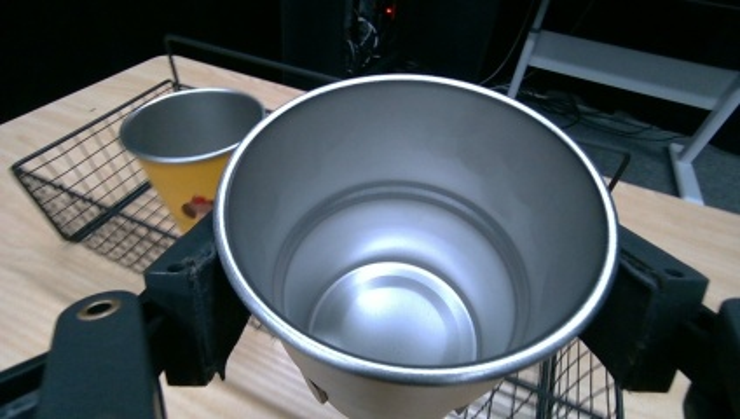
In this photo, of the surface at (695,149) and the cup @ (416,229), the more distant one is the surface at (695,149).
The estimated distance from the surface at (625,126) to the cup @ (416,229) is 199 cm.
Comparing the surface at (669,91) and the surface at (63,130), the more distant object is the surface at (669,91).
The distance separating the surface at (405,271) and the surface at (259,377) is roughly 16 cm.
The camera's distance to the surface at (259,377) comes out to 23 cm.
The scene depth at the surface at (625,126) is 170 cm.
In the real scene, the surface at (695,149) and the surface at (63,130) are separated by 184 cm, point to point.
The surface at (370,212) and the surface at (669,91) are 173 cm apart.
